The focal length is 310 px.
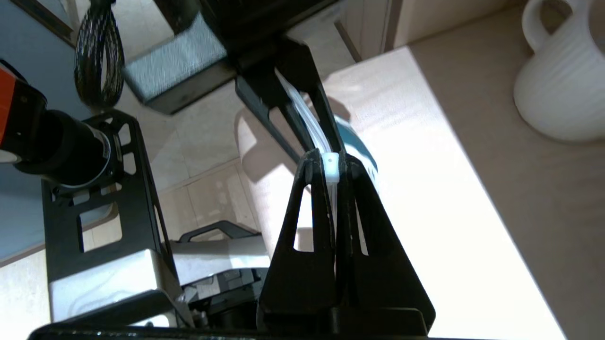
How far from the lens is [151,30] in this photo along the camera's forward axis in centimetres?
142.9

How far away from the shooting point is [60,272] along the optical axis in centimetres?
39.5

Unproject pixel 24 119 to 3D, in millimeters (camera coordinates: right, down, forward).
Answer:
(-291, -52, 315)

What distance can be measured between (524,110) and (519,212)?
3.65 inches

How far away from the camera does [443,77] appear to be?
30.4 centimetres

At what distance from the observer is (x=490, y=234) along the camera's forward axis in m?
0.258

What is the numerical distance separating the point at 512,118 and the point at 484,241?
4.72 inches

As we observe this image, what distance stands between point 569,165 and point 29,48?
61.86 inches

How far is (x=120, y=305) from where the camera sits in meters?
0.375

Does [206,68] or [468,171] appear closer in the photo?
[206,68]

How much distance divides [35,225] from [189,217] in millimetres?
483

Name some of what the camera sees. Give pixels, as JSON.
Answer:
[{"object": "bag", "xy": [362, 153]}]

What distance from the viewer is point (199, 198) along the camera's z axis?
3.782 ft

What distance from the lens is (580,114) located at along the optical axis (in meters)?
0.229

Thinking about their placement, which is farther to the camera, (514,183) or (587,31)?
(514,183)

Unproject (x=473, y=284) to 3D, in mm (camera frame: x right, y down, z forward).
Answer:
(141, 95, 249)

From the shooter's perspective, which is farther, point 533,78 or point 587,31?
point 533,78

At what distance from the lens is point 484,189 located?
10.58 inches
